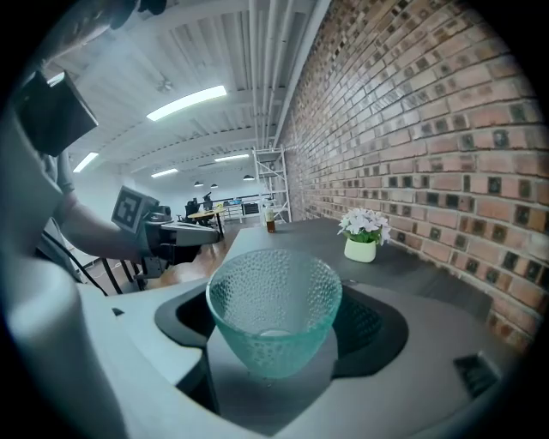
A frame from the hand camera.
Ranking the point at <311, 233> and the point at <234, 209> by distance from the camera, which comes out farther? The point at <234, 209> is the more distant one.
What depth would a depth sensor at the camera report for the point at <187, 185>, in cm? I'd say 429.6cm.
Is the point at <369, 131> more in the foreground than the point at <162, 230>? no
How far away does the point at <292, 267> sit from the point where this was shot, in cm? The camera is 11.0cm from the point at <292, 267>.
